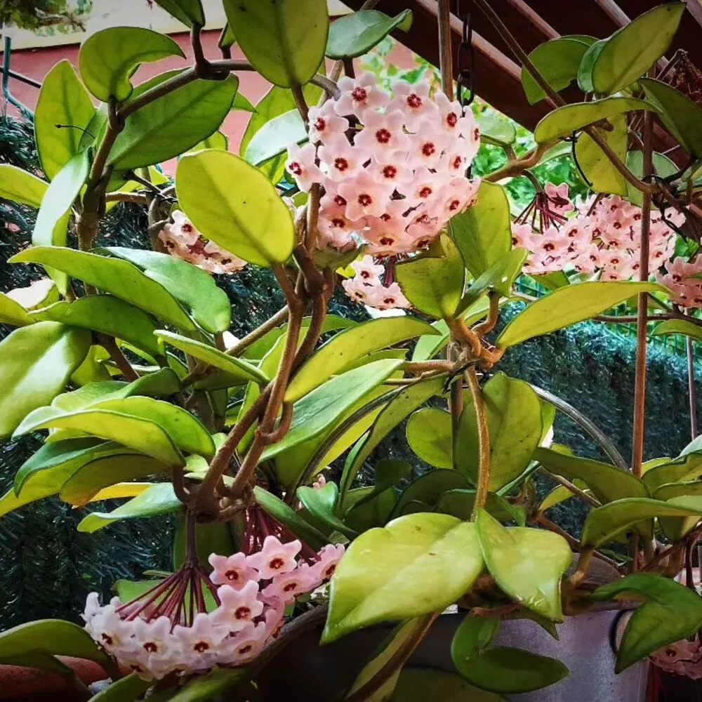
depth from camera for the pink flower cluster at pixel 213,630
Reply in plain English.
That's 14.6in.
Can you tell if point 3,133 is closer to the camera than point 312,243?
No.
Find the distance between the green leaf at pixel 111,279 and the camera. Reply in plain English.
It's about 15.9in away.
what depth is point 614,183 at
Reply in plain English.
Estimated at 21.1in.
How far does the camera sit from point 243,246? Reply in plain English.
Close to 14.5in.
